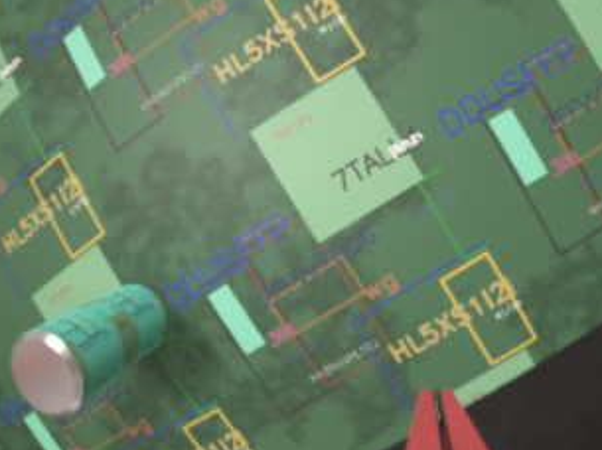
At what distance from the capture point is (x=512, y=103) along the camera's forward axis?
1.145 feet

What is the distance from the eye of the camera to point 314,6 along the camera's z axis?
36.5cm

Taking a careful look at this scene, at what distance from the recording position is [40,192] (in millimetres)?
419

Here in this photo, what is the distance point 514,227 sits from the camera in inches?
14.09

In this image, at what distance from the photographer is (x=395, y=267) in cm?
37.5

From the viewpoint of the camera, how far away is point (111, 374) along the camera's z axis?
319 millimetres

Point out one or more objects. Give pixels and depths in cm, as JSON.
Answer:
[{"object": "can", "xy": [87, 348], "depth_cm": 29.7}]

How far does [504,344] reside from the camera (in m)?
0.37

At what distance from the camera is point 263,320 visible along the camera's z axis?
1.301ft
